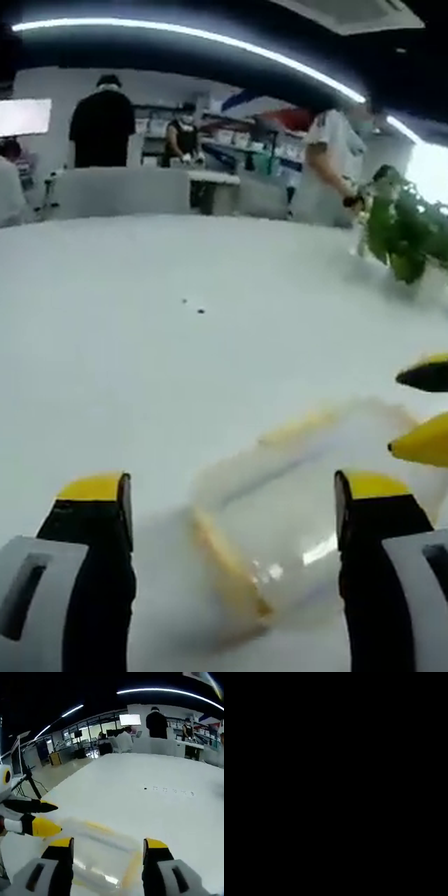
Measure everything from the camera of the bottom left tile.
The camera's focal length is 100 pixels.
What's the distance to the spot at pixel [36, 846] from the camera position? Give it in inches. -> 7.5 inches.
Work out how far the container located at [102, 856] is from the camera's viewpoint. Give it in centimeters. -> 17.7 centimeters.
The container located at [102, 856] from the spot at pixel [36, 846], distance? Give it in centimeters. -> 21.8 centimeters.
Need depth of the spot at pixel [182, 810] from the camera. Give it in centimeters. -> 24.8 centimeters.
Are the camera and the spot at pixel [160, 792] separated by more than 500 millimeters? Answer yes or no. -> No.
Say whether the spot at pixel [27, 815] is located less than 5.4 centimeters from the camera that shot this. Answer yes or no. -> No.
